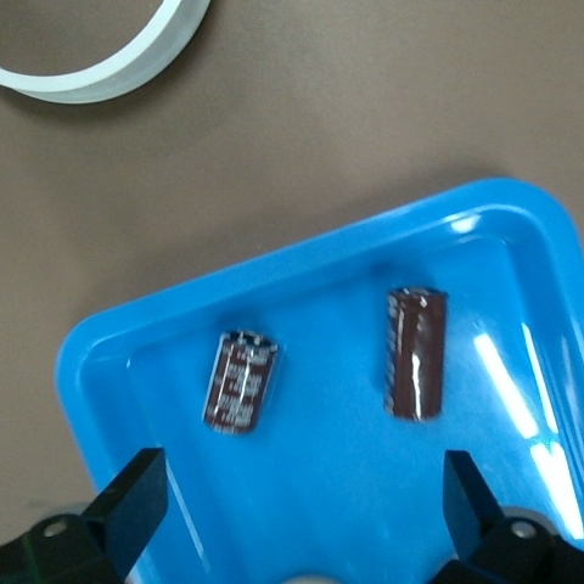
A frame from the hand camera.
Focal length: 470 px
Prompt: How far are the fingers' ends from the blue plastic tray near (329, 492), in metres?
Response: about 0.12 metres

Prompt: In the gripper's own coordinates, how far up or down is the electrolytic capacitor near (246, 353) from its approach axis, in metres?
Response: up by 0.03 metres

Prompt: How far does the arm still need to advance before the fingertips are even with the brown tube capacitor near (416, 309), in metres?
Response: about 0.06 metres

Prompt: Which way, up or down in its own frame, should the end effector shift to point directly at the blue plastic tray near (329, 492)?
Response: down

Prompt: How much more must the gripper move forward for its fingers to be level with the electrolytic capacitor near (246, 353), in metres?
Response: about 0.07 metres

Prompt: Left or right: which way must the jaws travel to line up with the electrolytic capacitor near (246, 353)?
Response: left

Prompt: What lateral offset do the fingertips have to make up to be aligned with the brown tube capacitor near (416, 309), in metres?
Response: right by 0.05 metres

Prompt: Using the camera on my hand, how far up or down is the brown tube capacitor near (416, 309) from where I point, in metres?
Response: up by 0.05 metres

